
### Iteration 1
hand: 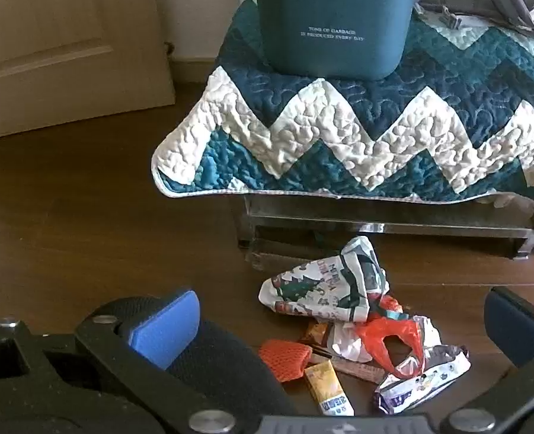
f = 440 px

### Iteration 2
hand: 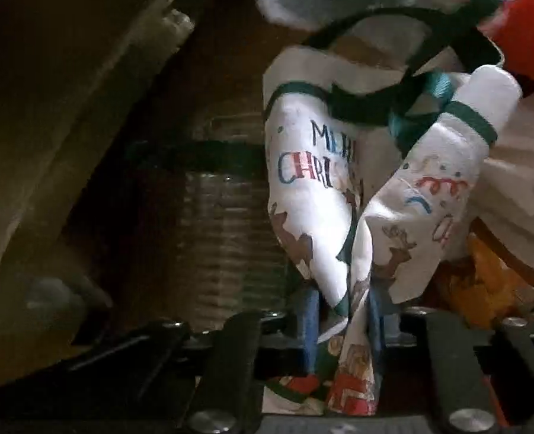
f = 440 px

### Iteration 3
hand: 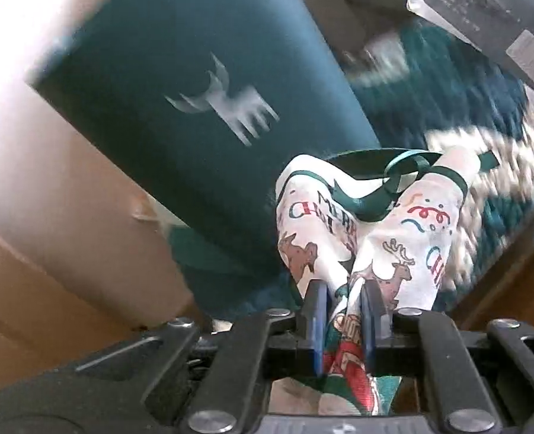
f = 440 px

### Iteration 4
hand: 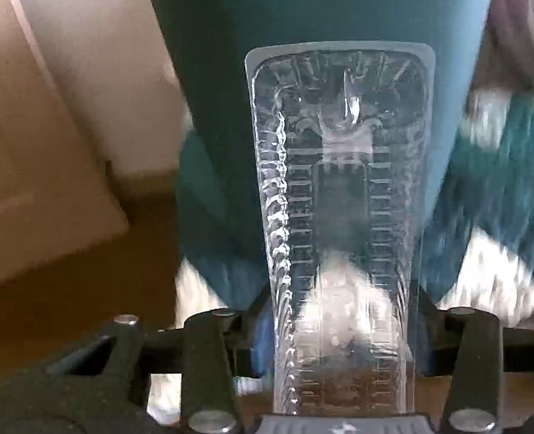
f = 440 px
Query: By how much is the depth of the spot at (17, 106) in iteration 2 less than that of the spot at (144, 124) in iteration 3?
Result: 14.8 centimeters
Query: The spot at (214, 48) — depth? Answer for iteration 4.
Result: approx. 23.7 centimeters
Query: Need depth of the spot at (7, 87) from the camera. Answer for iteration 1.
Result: approx. 99.3 centimeters
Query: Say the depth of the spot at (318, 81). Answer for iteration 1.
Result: approx. 56.7 centimeters
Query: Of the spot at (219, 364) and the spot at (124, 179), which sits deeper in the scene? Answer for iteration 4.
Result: the spot at (124, 179)
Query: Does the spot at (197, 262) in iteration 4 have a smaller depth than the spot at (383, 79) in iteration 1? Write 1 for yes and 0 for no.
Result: 1
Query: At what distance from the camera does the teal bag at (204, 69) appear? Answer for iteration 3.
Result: approx. 30.8 centimeters
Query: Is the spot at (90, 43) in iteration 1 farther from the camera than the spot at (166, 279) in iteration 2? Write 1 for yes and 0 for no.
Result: 1
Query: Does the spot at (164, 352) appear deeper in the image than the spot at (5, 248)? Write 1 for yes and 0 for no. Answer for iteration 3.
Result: 0
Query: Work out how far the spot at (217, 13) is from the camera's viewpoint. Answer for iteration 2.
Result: approx. 27.3 centimeters
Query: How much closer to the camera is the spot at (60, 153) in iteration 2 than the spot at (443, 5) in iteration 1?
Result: 44.7 centimeters
